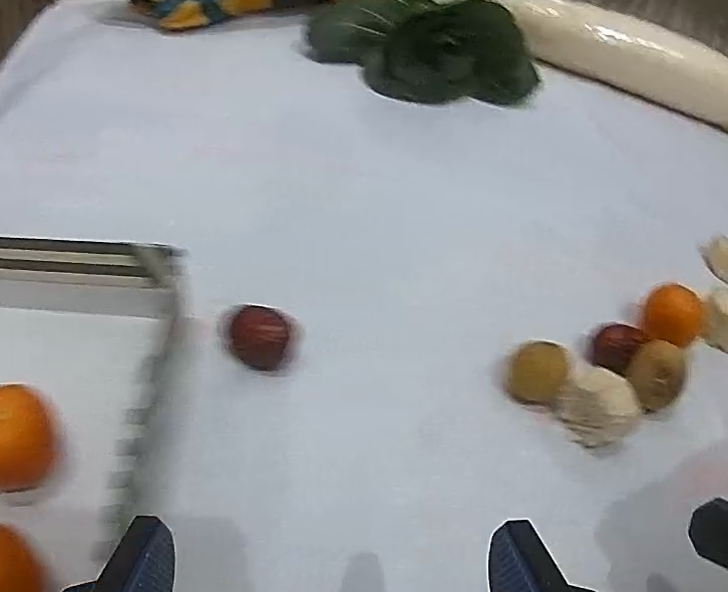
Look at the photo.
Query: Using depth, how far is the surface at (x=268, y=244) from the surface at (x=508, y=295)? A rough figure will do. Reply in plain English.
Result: Somewhere around 111 mm.
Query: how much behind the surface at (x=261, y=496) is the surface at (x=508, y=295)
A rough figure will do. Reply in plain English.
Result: Close to 89 mm.
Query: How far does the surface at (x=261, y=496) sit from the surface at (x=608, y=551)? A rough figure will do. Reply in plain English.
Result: Roughly 123 mm.
